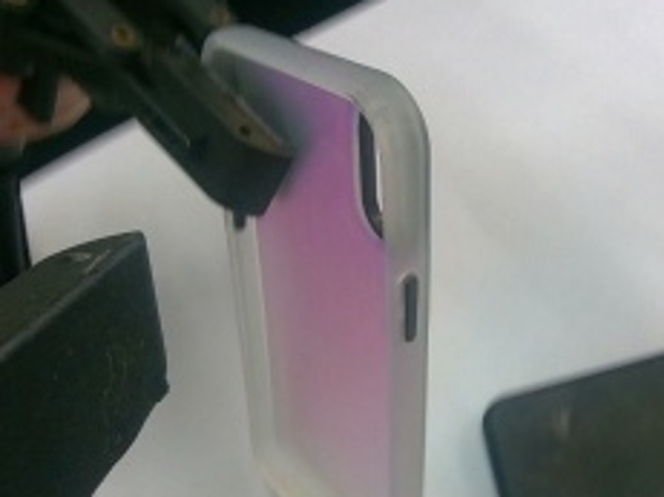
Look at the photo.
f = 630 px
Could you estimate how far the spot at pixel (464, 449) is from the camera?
9.7 inches
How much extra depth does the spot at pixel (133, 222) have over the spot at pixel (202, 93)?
11.4 inches
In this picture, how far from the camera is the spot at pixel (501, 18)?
17.8 inches
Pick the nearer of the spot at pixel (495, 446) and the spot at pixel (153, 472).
The spot at pixel (495, 446)
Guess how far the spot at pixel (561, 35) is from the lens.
16.2 inches
